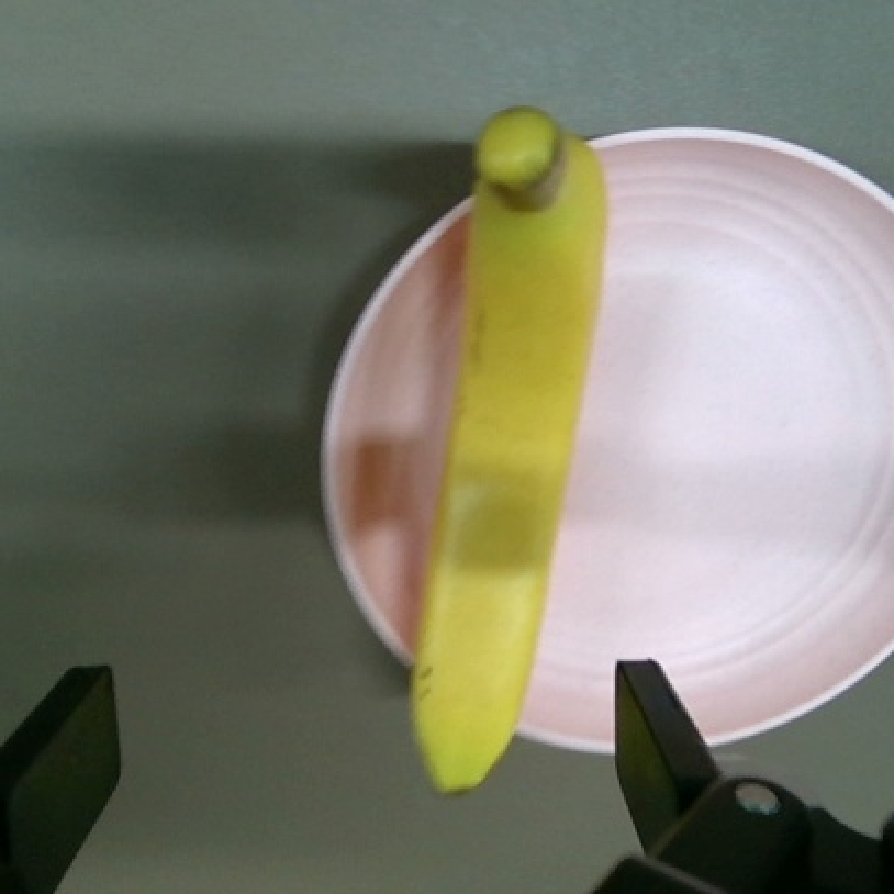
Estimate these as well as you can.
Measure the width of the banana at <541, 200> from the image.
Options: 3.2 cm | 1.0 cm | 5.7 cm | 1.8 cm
3.2 cm
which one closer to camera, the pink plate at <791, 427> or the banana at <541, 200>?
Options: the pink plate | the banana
the banana
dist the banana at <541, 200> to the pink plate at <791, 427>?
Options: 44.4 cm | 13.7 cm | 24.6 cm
13.7 cm
